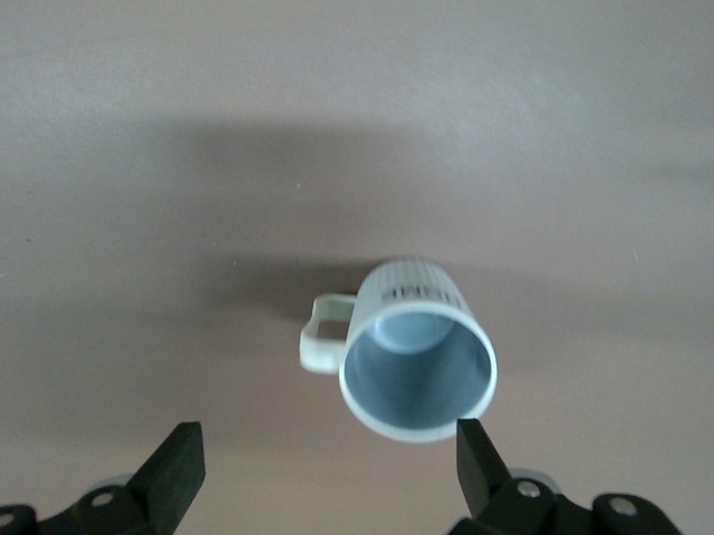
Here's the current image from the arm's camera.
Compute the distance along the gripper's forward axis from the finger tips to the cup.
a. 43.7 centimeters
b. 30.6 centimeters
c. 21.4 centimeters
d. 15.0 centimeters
d. 15.0 centimeters
